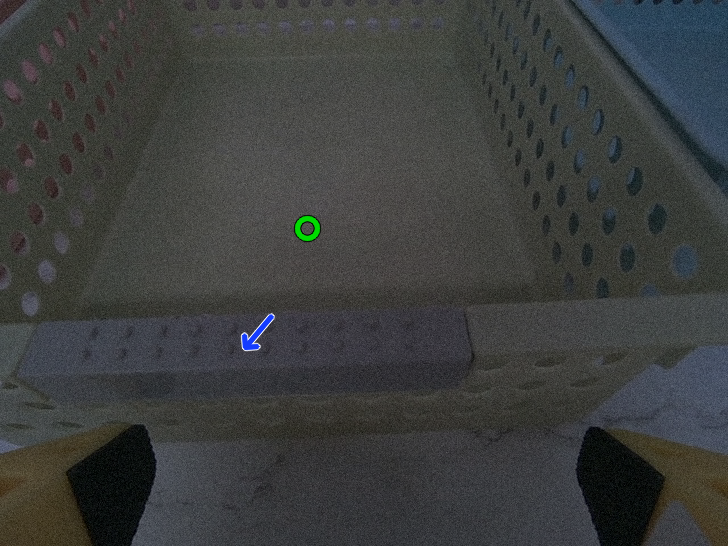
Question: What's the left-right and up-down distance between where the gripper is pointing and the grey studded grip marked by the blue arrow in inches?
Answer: Left by 1.0 inches and up by 0.8 inches.

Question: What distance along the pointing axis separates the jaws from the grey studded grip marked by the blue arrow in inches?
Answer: Roughly 0.3 inches.

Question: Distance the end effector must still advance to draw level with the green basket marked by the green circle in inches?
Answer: Roughly 5.1 inches.

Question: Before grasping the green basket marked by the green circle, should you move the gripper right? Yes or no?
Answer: No.

